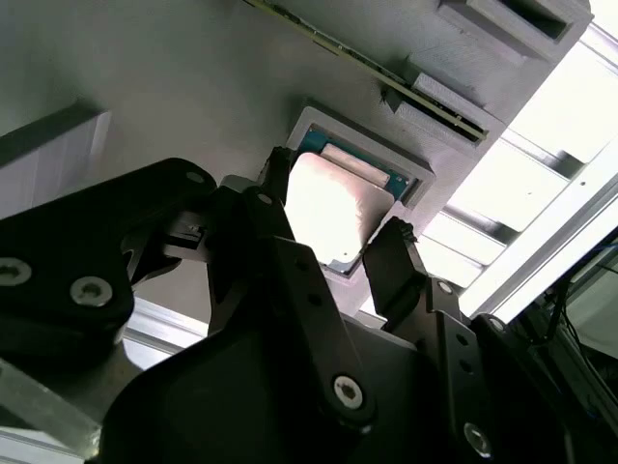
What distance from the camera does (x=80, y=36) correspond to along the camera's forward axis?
138 millimetres

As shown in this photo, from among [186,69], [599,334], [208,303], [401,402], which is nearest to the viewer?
[401,402]

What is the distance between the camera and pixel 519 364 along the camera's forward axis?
0.092m

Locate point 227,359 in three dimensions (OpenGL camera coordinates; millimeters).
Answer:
(-14, -23, -67)

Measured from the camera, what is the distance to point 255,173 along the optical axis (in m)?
0.164

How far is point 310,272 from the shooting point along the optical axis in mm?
88

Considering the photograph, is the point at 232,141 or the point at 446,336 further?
the point at 232,141

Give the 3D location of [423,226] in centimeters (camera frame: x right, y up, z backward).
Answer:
(5.3, 0.2, -17.5)

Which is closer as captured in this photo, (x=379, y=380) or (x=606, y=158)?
(x=379, y=380)

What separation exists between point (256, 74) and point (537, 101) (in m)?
0.110

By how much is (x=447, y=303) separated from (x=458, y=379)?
0.036 m

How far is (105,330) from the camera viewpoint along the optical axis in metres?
0.060

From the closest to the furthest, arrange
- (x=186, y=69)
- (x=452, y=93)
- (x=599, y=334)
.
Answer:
(x=452, y=93)
(x=186, y=69)
(x=599, y=334)

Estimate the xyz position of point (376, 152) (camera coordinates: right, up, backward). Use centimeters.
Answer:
(2.6, 2.9, -14.5)

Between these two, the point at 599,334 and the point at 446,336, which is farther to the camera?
the point at 599,334

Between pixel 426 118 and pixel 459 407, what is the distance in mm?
90

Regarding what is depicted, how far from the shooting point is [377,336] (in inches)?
3.48

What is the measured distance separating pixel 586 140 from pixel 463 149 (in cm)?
6.9

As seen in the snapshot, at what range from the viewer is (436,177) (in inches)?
6.36

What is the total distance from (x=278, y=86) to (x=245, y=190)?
55mm

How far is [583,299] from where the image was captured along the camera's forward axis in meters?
1.088

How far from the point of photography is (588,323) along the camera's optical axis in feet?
3.735

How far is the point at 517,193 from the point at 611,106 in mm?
47
